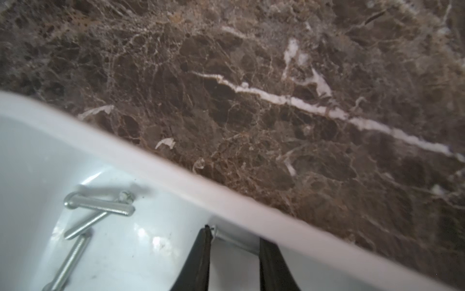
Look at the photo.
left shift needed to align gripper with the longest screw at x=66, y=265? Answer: yes
